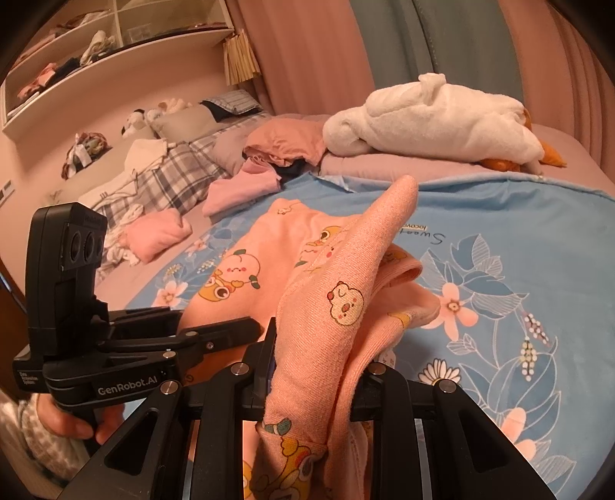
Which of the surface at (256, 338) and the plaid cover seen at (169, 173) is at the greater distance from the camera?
plaid cover seen at (169, 173)
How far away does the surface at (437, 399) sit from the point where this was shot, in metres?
0.061
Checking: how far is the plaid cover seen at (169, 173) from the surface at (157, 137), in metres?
0.478
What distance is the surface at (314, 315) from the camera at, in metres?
0.074
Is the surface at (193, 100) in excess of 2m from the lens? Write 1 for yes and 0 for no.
0
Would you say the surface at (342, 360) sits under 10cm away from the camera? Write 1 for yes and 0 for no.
1
